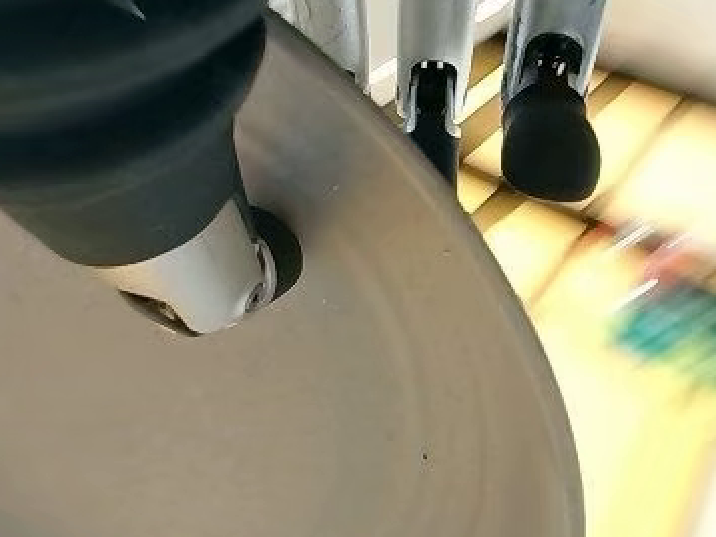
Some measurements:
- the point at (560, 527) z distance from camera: 0.120 m
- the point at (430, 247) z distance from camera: 0.106 m
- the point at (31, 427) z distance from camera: 0.172 m
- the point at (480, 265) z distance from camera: 0.101 m
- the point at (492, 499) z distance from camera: 0.132 m
